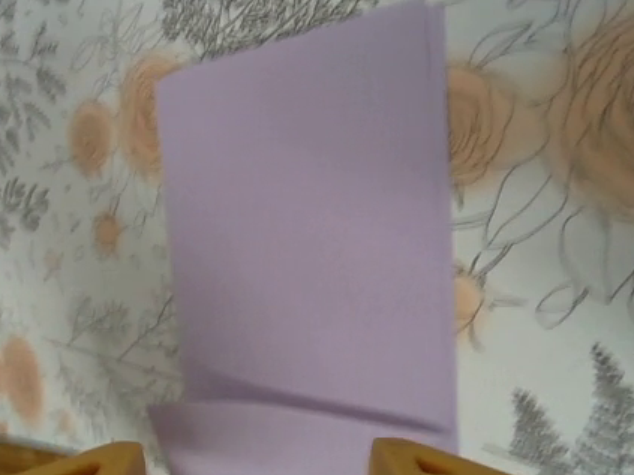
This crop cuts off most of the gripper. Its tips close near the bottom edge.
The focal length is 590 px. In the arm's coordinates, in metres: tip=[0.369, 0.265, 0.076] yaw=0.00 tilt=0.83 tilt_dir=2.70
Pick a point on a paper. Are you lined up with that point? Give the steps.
Paper: at (305, 144)
Where the gripper would land if lowered vertically: (447, 375)
Offset right in the image ~ -0.041 m
Offset up in the image ~ 0.054 m
Image right, in the arm's axes = (cos(yaw), sin(yaw)) = (cos(0.00), sin(0.00)) = (1.000, 0.000)
Image up, in the arm's axes = (-sin(yaw), cos(yaw)) = (0.000, 1.000)
Move = offset right * image right + offset up * image up = -0.041 * (1.000, 0.000) + 0.054 * (0.000, 1.000) = (-0.041, 0.054) m
New position = tip + move = (0.369, 0.265) + (-0.041, 0.054) = (0.328, 0.319) m
Distance to move = sqrt((-0.041)**2 + 0.054**2) = 0.068 m
Lined up (within 0.02 m)? 0.068 >= 0.02, so no
